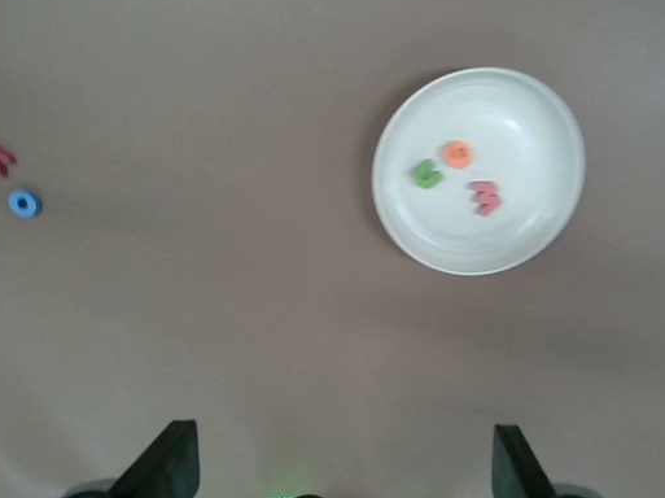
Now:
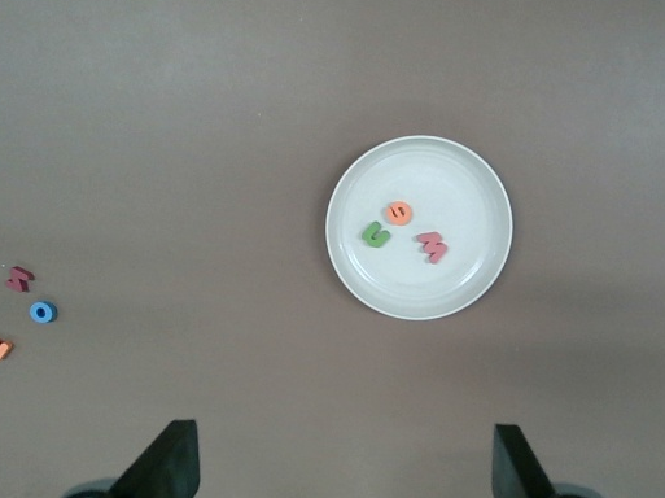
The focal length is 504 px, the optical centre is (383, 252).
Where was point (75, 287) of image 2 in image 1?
[67, 180]
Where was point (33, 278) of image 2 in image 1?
[15, 161]
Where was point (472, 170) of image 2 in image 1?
[549, 119]
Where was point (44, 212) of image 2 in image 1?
[35, 83]
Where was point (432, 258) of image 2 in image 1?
[482, 210]
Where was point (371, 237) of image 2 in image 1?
[421, 177]
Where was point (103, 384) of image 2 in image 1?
[90, 293]
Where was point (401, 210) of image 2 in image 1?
[460, 152]
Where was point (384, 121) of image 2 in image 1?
[461, 43]
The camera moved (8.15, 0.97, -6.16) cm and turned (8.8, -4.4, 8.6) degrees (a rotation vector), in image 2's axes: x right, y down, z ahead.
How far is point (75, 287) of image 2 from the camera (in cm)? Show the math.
In image 1: (67, 180)
Lens distortion: small
With the camera's turn undone = (67, 180) rotated by (-8.8, 4.4, -8.6) degrees = (118, 302)
Disparity in x = 118 - 75 = 43 px
Pixels from centre = 118 - 383 = -265 px
Depth = (focal length × move right - pixels from centre × move ahead) / disparity = (504 × 8.15 - (-265) × (-6.16)) / 43 = (4107.6 - 1632.4) / 43 = 2475.2 / 43 = 57.6 cm
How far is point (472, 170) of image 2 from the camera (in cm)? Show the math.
In image 1: (549, 119)
Lens distortion: small
With the camera's turn undone = (549, 119) rotated by (-8.8, 4.4, -8.6) degrees = (571, 171)
Disparity in x = 571 - 472 = 99 px
Pixels from centre = 571 - 383 = 188 px
Depth = (focal length × move right - pixels from centre × move ahead) / disparity = (504 × 8.15 - 188 × (-6.16)) / 99 = (4107.6 - (-1158.08)) / 99 = 5265.68 / 99 = 53.2 cm
